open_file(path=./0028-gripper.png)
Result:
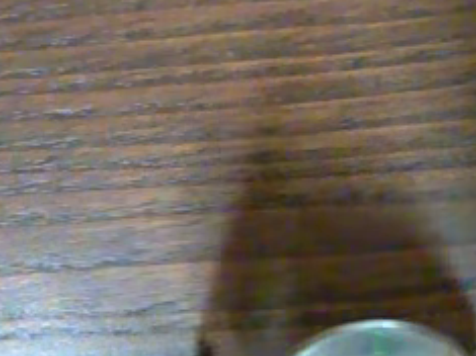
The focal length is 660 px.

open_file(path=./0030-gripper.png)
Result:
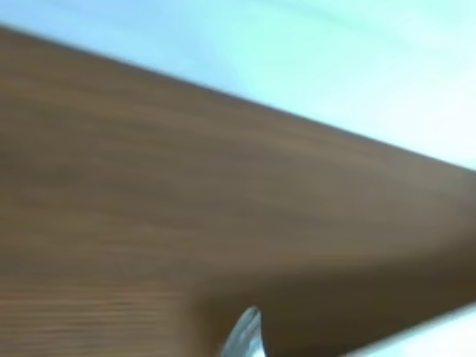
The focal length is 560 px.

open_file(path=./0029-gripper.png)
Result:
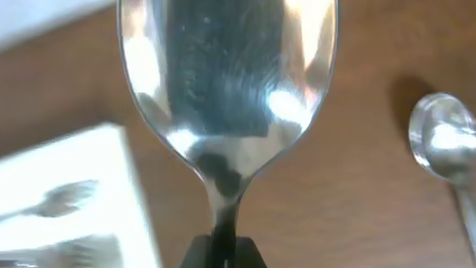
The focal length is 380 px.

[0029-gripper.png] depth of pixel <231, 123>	3 inches.
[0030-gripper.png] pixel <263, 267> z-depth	12 inches.
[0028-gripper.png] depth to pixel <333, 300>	4 inches.
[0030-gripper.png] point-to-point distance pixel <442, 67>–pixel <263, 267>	7 inches.
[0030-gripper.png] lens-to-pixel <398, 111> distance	16 inches.
